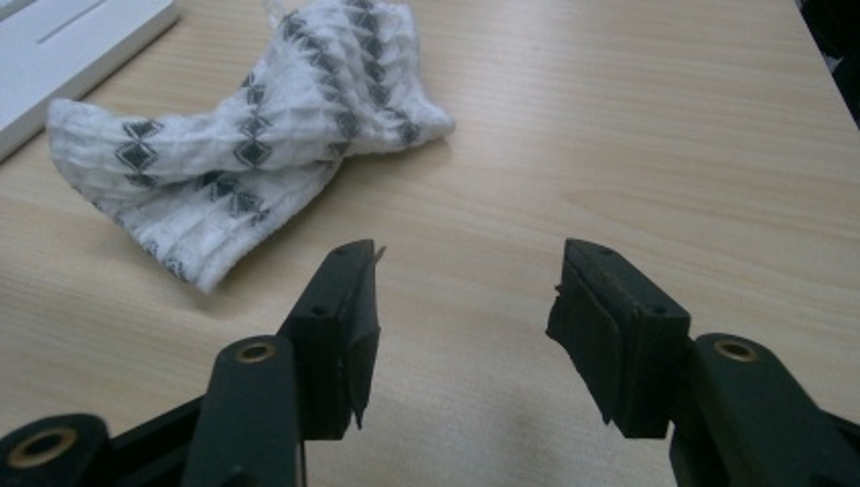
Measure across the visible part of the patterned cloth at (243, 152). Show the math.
Physical span ~ 13.8 cm
Edges: (98, 208), (420, 85)
Apparent span = sqrt((420 - 98)**2 + (208 - 85)**2) = 345 px
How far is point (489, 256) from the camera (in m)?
0.167
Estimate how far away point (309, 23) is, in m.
0.185
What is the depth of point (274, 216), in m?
0.156
